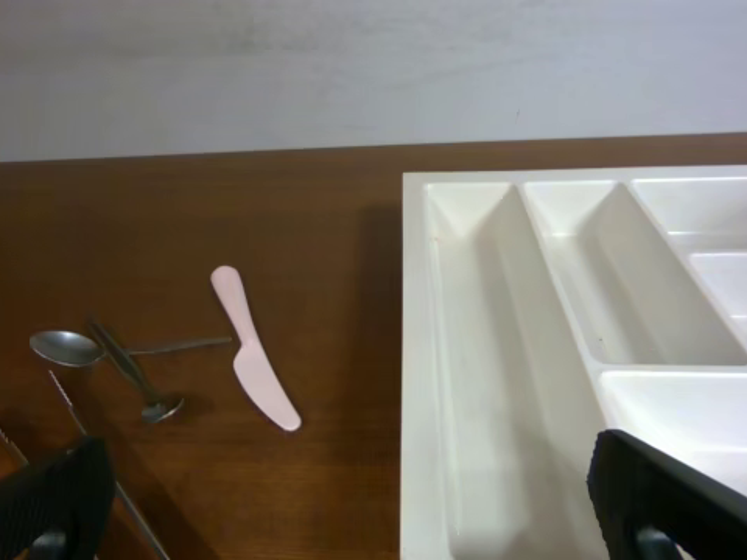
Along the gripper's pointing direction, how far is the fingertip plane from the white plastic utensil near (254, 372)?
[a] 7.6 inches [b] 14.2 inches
[a] 7.6 inches
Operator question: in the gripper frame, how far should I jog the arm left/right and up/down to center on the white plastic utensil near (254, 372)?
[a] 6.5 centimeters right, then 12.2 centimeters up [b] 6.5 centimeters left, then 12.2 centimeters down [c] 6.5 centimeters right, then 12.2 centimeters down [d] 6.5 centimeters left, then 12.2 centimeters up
[b] 6.5 centimeters left, then 12.2 centimeters down
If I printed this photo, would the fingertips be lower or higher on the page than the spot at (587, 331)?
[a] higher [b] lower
[b] lower
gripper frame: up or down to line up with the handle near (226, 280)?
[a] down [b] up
[a] down
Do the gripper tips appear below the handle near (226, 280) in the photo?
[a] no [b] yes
[b] yes
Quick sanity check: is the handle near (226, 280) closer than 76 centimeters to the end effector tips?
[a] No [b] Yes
[b] Yes
